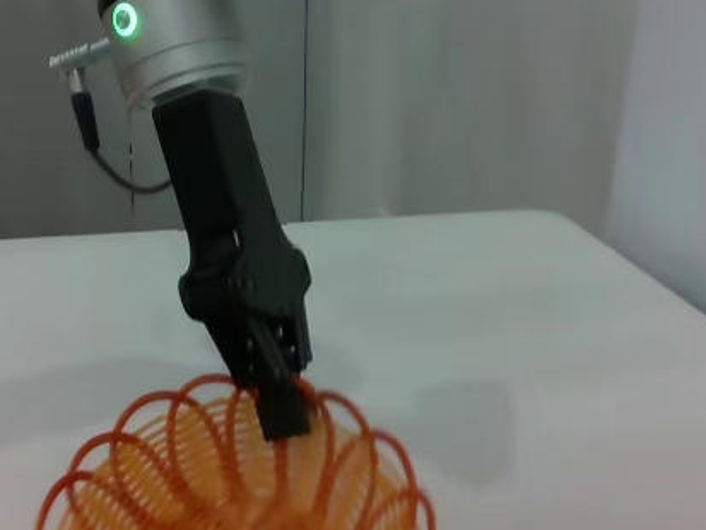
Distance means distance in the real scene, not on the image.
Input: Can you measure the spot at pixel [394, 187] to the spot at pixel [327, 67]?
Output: approx. 35.3 centimeters
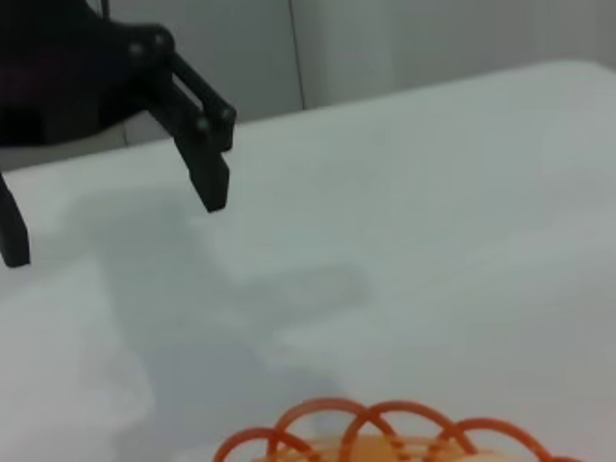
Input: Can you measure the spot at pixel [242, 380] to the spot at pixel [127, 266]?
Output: approx. 14.8 centimeters
